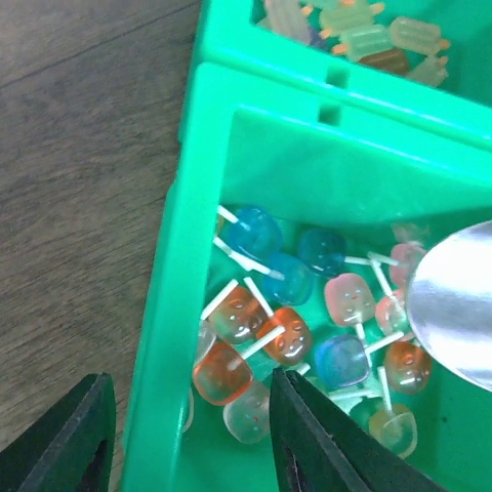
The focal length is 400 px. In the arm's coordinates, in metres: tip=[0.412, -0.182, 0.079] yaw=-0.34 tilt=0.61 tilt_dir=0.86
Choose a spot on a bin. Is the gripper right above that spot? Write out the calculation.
Bin: pixel (326, 163)
Where the gripper would land: (193, 395)
Offset right in the image ~ 0.043 m
Offset up in the image ~ 0.062 m
Image right, in the arm's axes = (cos(yaw), sin(yaw)) = (cos(-0.34), sin(-0.34)) = (0.943, -0.333)
Image up, in the arm's axes = (-sin(yaw), cos(yaw)) = (0.333, 0.943)
Move = offset right * image right + offset up * image up = 0.043 * (0.943, -0.333) + 0.062 * (0.333, 0.943) = (0.061, 0.044) m
Target = tip + move = (0.412, -0.182) + (0.061, 0.044) = (0.473, -0.138) m
Length of the move = sqrt(0.061**2 + 0.044**2) = 0.075 m
Lined up (within 0.02 m)? 0.075 >= 0.02, so no
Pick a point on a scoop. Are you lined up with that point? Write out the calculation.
Scoop: pixel (460, 291)
Where the gripper would land: (193, 395)
Offset right in the image ~ 0.089 m
Offset up in the image ~ 0.024 m
Image right, in the arm's axes = (cos(yaw), sin(yaw)) = (cos(-0.34), sin(-0.34)) = (0.943, -0.333)
Image up, in the arm's axes = (-sin(yaw), cos(yaw)) = (0.333, 0.943)
Move = offset right * image right + offset up * image up = 0.089 * (0.943, -0.333) + 0.024 * (0.333, 0.943) = (0.092, -0.007) m
Target = tip + move = (0.412, -0.182) + (0.092, -0.007) = (0.504, -0.189) m
Length of the move = sqrt(0.092**2 + (-0.007)**2) = 0.092 m
Lined up (within 0.02 m)? 0.092 >= 0.02, so no
